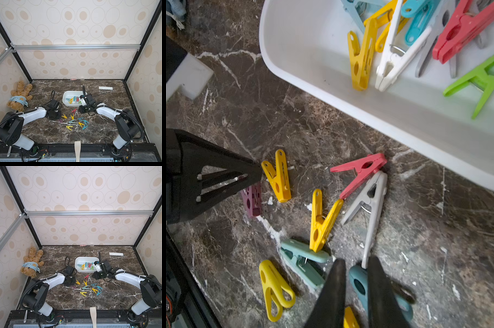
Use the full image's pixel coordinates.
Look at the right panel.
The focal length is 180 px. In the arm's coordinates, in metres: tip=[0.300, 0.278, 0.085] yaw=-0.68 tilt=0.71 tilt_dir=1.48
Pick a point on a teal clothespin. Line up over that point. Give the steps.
Teal clothespin: at (358, 284)
Where the gripper would land: (393, 234)
Error right in the image ≈ -0.029 m
Error up in the image ≈ -0.042 m
Image right, in the arm's axes = (cos(yaw), sin(yaw)) = (cos(-0.68), sin(-0.68)) = (0.778, -0.629)
Image up, in the arm's axes = (-sin(yaw), cos(yaw)) = (0.629, 0.778)
Move = error right × image right + error up × image up = -0.029 × (0.778, -0.629) + (-0.042) × (0.629, 0.778) = (-0.049, -0.014) m
New position = tip + move = (0.300, 0.278) + (-0.049, -0.014) = (0.251, 0.264) m
Length of the move = √((-0.049)² + (-0.014)²) = 0.051 m
Lined up before moving (within 0.02 m)? 0.051 ≥ 0.02, so no
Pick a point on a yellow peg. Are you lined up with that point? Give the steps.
Yellow peg: at (350, 317)
Where the gripper would land: (393, 234)
Error right in the image ≈ -0.040 m
Error up in the image ≈ -0.072 m
Image right, in the arm's axes = (cos(yaw), sin(yaw)) = (cos(-0.68), sin(-0.68)) = (0.778, -0.629)
Image up, in the arm's axes = (-sin(yaw), cos(yaw)) = (0.629, 0.778)
Move = error right × image right + error up × image up = -0.040 × (0.778, -0.629) + (-0.072) × (0.629, 0.778) = (-0.076, -0.031) m
New position = tip + move = (0.300, 0.278) + (-0.076, -0.031) = (0.224, 0.247) m
Length of the move = √((-0.076)² + (-0.031)²) = 0.082 m
Lined up (within 0.02 m)? 0.082 ≥ 0.02, so no
